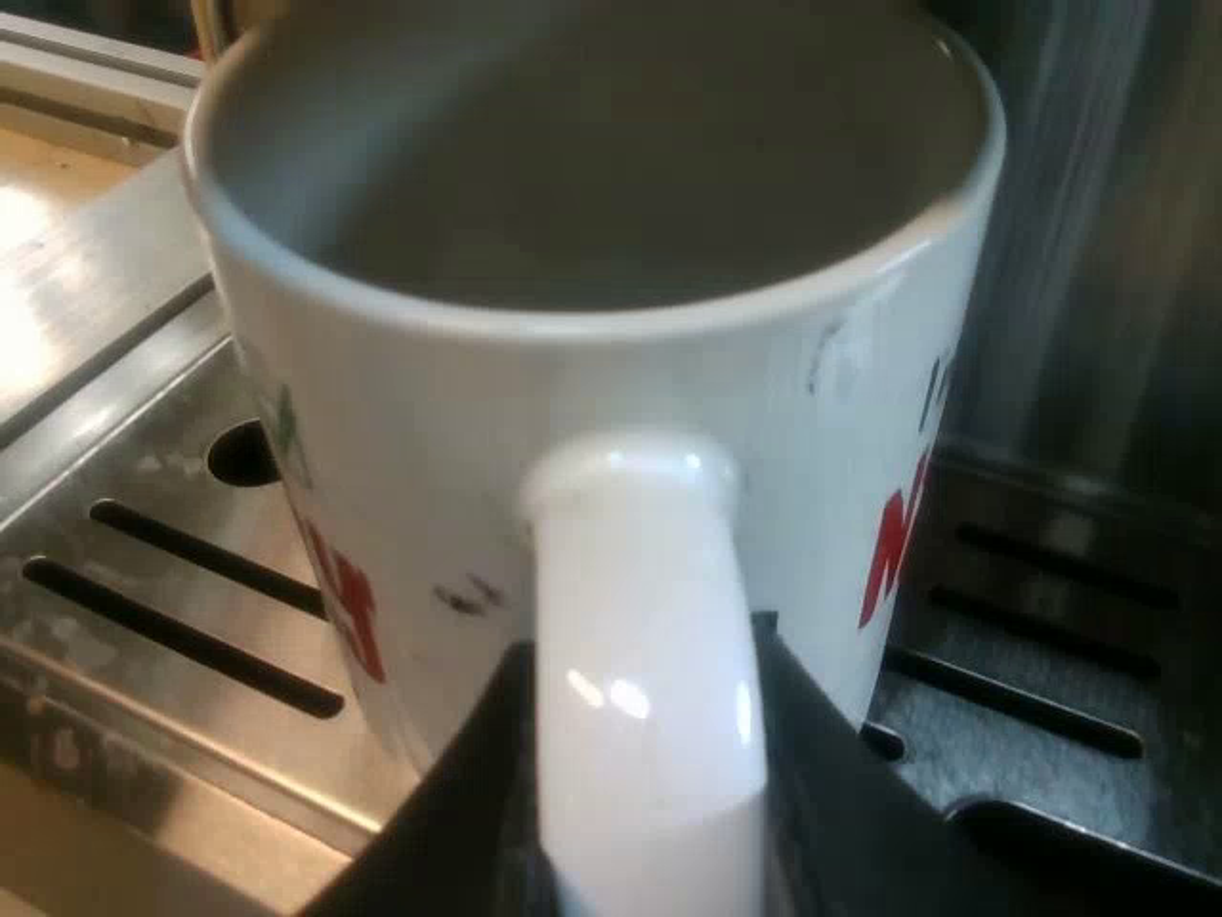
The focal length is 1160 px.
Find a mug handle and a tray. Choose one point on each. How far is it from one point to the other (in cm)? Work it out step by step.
Mug handle: at (640, 631), depth ≈ 9.1 cm
Tray: at (153, 593), depth ≈ 20.3 cm
Gap in the image plane ≈ 8.3 cm
Depth gap = 20.3 - 9.1 = 11.2 cm
Straight-line distance = √(gap in the image plane² + depth gap²) = √(8.3² + 11.2²) = 13.9 cm
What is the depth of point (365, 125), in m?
0.155
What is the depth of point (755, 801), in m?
0.084
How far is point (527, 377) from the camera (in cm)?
10.1
